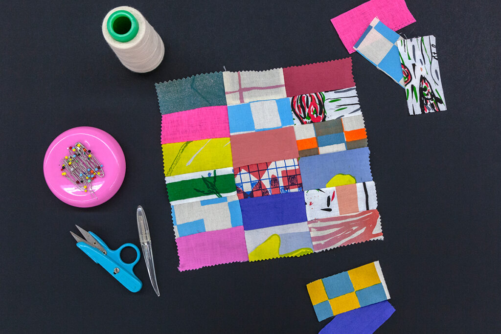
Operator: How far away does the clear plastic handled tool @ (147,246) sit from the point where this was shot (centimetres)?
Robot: The clear plastic handled tool @ (147,246) sits about 54.7 centimetres away.
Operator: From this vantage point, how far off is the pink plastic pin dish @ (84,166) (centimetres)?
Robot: Approximately 54.1 centimetres.
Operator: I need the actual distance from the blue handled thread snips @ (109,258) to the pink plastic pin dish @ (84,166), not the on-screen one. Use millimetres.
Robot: Around 122 millimetres, point to point.
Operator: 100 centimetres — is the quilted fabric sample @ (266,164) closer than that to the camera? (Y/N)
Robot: Y
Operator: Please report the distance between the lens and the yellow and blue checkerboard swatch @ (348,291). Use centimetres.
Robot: About 55.5 centimetres from the camera.
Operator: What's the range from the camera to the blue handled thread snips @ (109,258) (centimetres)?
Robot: 54.3 centimetres.
